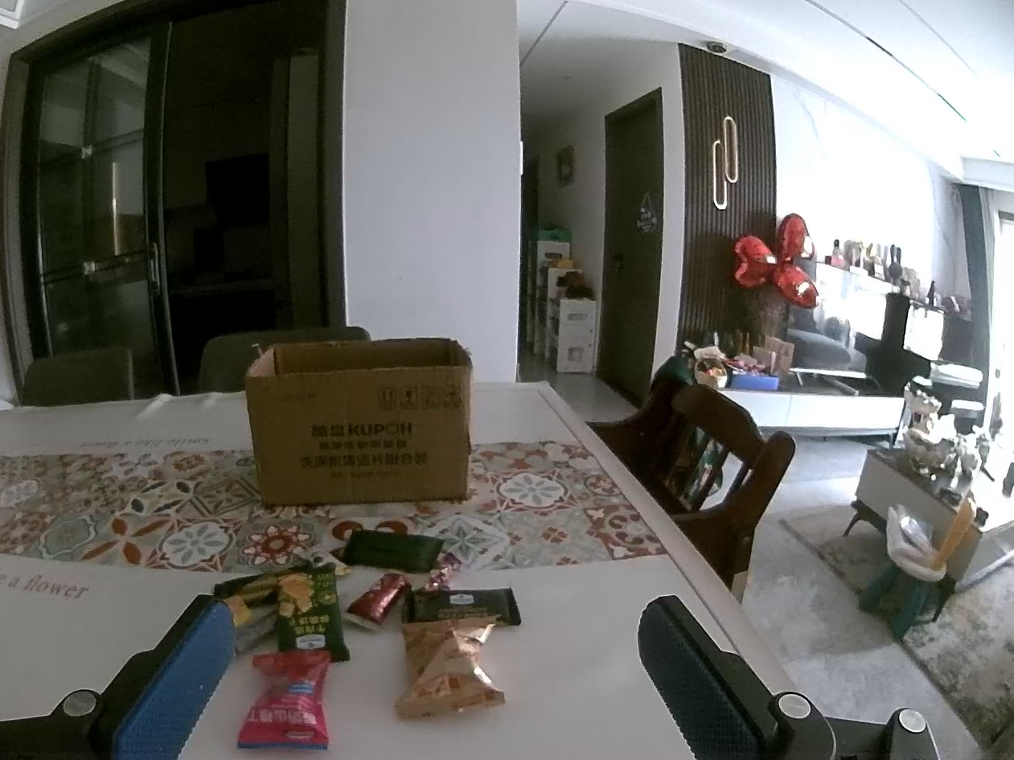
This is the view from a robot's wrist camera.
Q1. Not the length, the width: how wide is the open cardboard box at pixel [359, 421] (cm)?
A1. 22.8

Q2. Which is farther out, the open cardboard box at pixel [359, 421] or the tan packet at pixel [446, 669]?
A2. open cardboard box

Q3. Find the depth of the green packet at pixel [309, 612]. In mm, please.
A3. 347

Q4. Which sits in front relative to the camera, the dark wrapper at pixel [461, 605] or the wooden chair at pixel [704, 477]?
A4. dark wrapper

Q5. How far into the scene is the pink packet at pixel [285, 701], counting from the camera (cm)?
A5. 26.8

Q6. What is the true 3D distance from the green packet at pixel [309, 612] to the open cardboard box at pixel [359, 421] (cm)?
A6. 21.1

